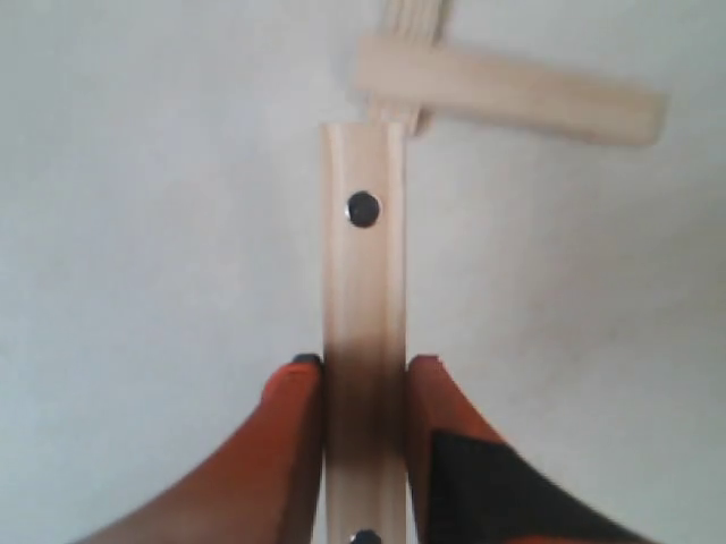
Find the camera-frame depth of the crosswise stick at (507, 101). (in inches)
7

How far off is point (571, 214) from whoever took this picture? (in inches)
8

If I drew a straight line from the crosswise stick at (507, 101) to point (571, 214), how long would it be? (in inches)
2

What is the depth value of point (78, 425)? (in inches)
7

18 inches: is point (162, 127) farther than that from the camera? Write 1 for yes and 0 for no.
0

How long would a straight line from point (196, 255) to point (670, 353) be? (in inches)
7

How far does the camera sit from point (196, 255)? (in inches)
7

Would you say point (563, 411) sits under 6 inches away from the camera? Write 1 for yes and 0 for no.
0

